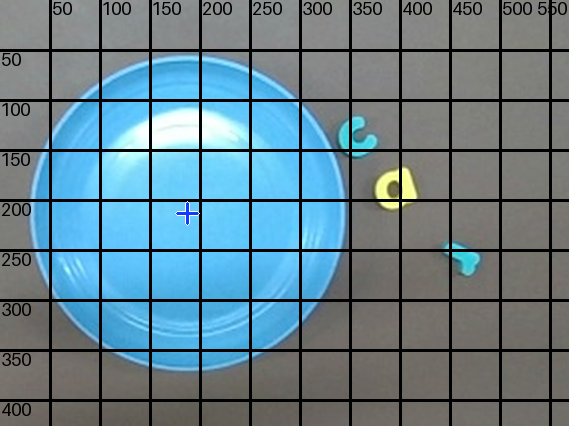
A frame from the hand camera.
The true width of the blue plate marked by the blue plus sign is 7.8 inches.
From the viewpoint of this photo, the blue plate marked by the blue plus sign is 19.7 inches away.
